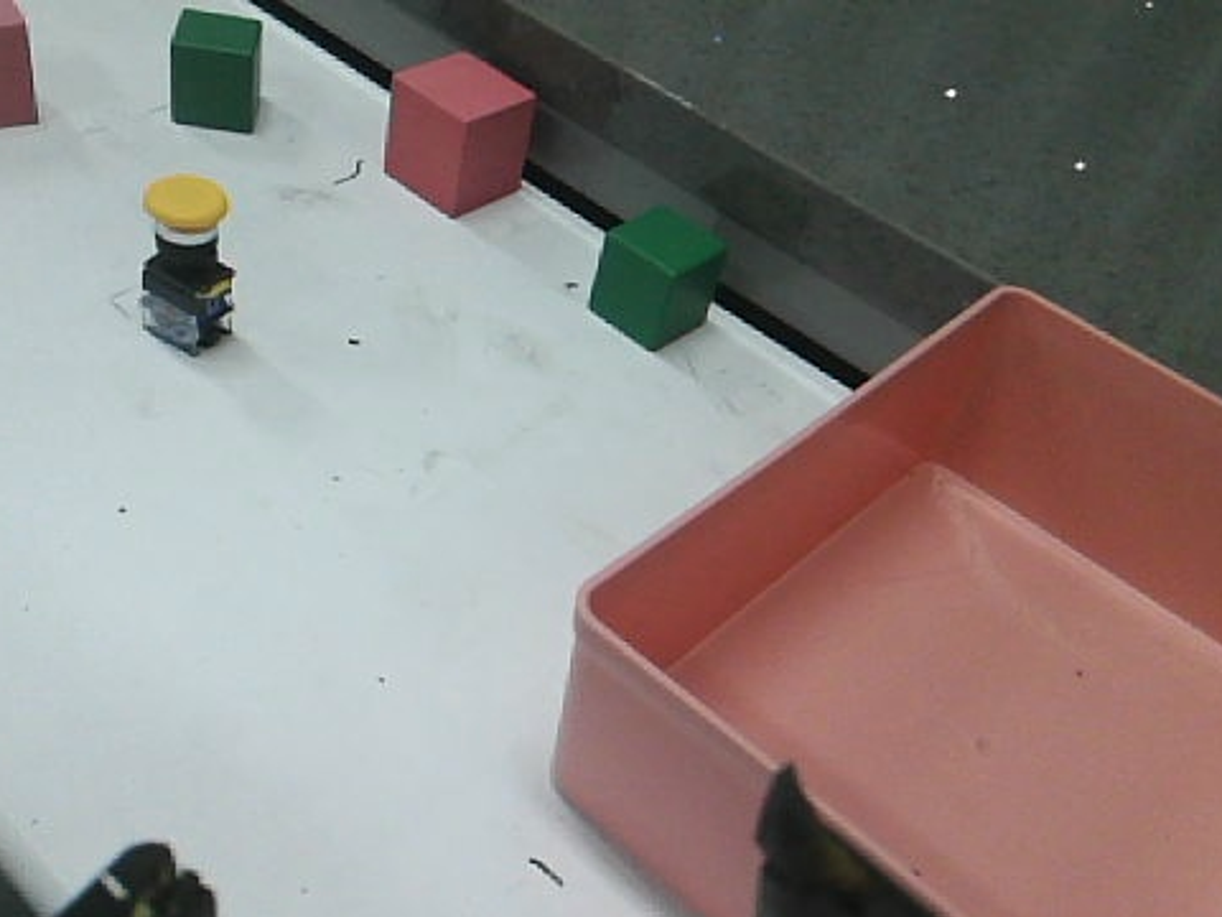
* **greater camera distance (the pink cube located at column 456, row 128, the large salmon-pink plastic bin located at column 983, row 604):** pink cube
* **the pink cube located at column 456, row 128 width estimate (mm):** 79
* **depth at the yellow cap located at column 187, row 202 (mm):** 568
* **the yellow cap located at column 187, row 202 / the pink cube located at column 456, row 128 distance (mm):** 190
